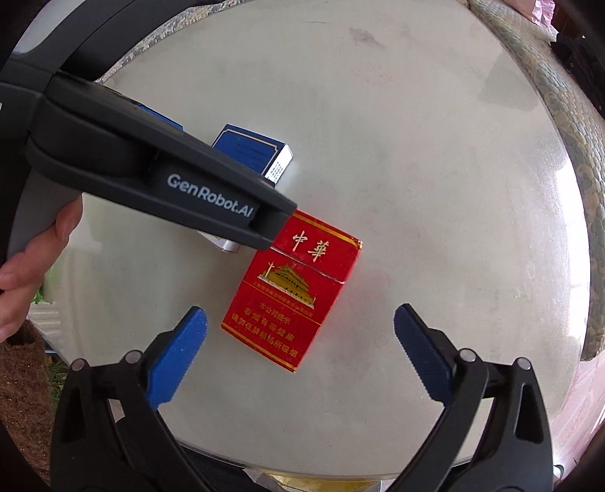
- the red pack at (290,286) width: 5.4 cm
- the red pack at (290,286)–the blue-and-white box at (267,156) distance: 8.8 cm
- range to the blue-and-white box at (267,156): 15.2 cm
